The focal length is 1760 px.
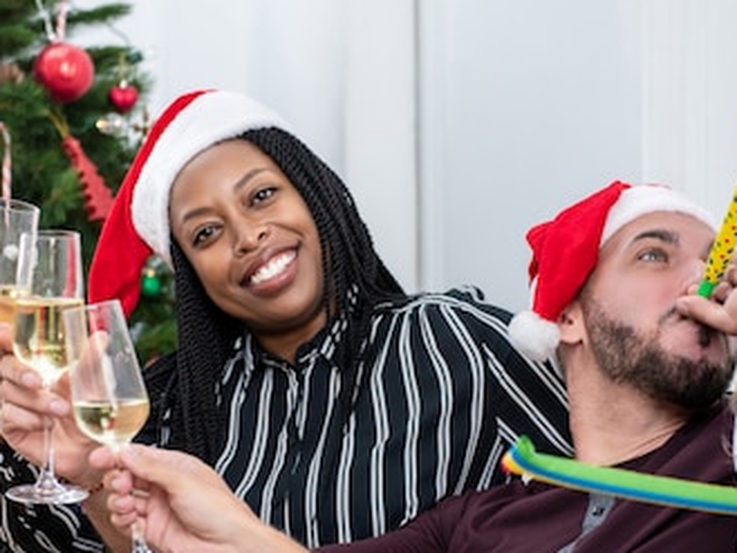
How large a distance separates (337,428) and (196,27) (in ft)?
7.71

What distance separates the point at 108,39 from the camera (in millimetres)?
4758

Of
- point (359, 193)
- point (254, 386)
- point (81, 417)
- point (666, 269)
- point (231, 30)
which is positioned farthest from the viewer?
point (231, 30)

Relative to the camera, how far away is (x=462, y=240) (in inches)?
140

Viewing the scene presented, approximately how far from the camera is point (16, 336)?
6.23 ft

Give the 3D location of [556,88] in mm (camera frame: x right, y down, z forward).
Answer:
(348, -347, 3257)

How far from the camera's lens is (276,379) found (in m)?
2.47

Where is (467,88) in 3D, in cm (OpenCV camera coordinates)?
(20, -38, 353)

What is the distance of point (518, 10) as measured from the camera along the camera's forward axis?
3359 mm

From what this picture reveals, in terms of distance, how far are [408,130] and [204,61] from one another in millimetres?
1008

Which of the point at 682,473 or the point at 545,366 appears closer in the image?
the point at 682,473

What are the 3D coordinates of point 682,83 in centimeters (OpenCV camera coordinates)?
(50, -31, 282)

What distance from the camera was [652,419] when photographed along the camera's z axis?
79.5 inches

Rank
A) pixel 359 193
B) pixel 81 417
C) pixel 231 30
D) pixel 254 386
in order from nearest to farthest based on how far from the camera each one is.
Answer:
pixel 81 417 → pixel 254 386 → pixel 359 193 → pixel 231 30

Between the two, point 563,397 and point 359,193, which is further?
point 359,193

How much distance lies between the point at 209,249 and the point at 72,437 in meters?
0.58

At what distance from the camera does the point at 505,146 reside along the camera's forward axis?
3427 millimetres

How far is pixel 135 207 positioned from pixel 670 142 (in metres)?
0.88

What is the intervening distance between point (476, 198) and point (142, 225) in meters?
1.08

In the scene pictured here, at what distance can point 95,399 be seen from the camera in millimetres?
1724

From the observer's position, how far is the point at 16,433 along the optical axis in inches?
79.2

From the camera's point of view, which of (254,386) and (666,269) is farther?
(254,386)

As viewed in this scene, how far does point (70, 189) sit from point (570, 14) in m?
1.04
